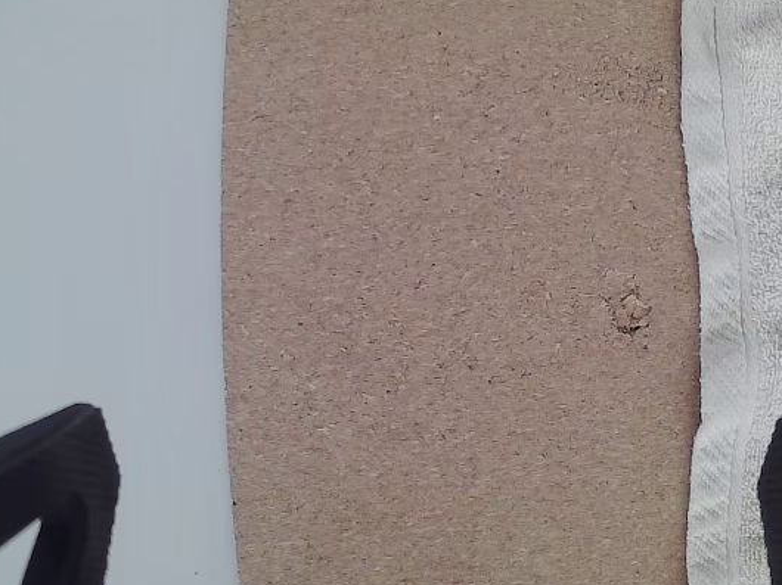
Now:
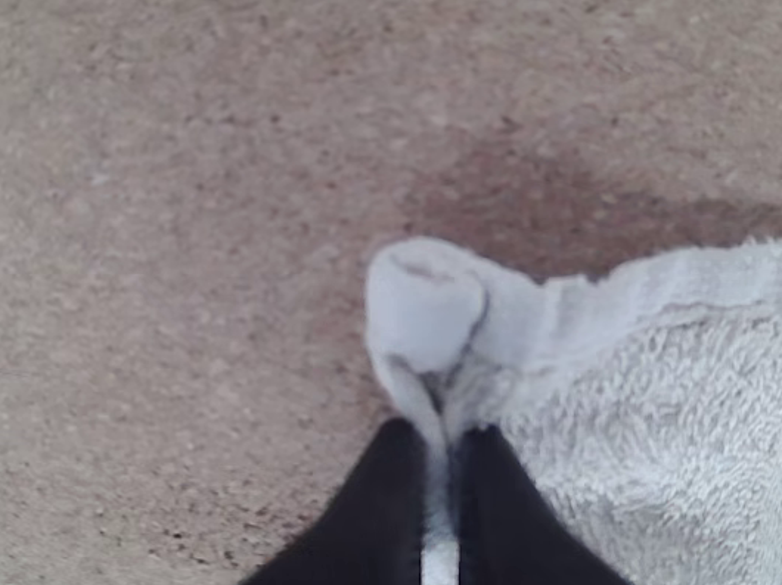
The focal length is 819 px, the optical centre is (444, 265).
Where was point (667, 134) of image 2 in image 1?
out of view
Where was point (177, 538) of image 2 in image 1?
[594, 84]
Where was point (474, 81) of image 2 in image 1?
out of view
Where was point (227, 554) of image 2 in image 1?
[618, 92]
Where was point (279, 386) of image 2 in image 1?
[643, 10]
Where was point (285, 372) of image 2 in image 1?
[645, 4]
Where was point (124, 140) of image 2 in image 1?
out of view
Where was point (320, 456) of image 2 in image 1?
[660, 40]
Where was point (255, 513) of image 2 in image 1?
[633, 68]
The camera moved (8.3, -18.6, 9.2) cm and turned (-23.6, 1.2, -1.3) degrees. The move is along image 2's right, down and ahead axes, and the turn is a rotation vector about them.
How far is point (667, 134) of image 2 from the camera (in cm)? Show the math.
Match in image 1: out of view, so can't triangulate
Depth by eye ≈ 9.0 cm
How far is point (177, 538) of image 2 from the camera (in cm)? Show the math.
Match in image 1: (594, 84)
Lens distortion: too large to triangulate
Depth by eye ≈ 10.7 cm
